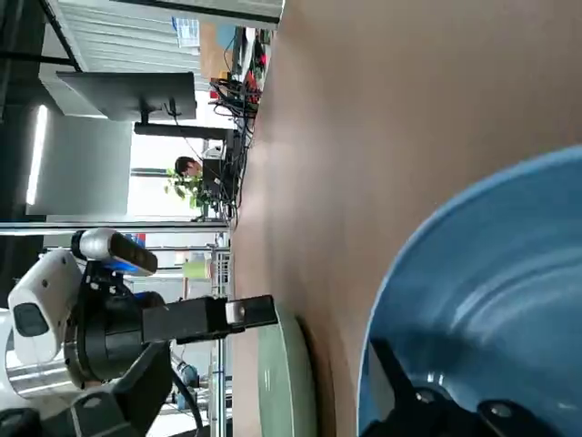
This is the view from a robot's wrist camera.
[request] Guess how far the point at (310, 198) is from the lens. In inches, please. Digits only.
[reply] 12.8
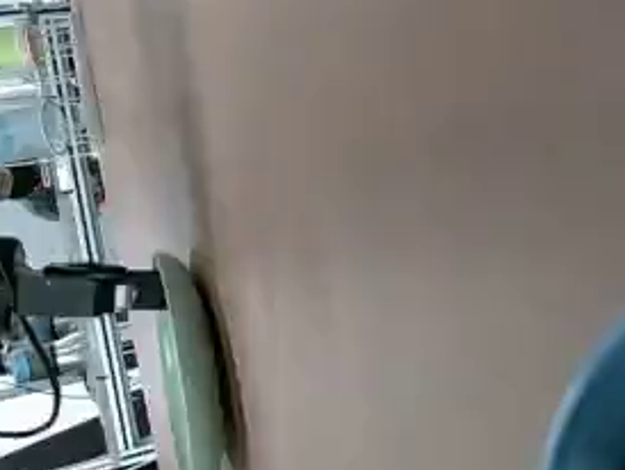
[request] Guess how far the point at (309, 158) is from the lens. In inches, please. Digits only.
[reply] 13.6
